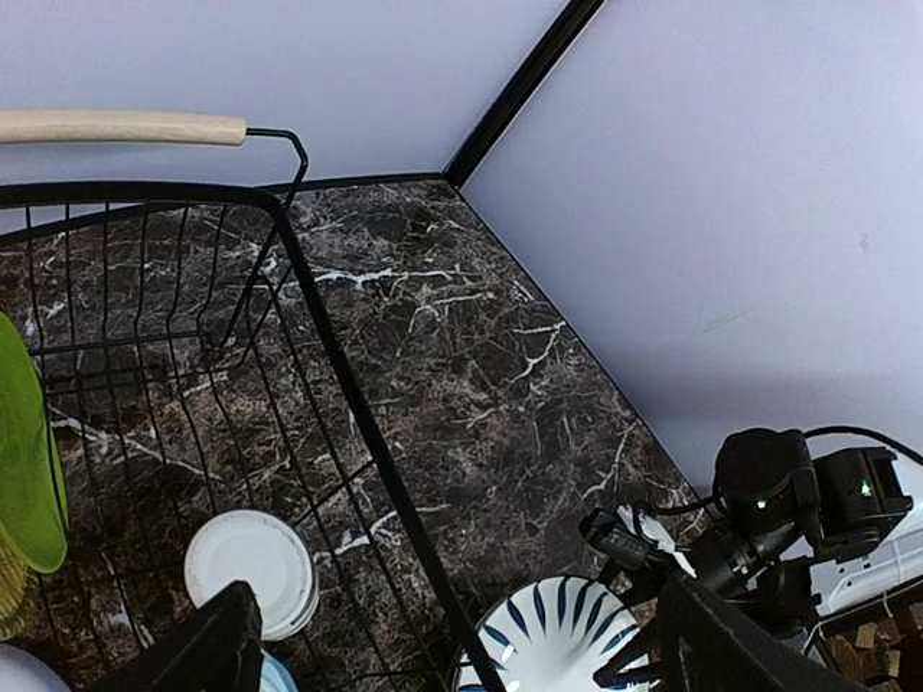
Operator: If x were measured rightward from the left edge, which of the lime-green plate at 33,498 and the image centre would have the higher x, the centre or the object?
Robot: The centre
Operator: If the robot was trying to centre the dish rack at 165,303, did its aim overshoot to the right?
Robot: Yes
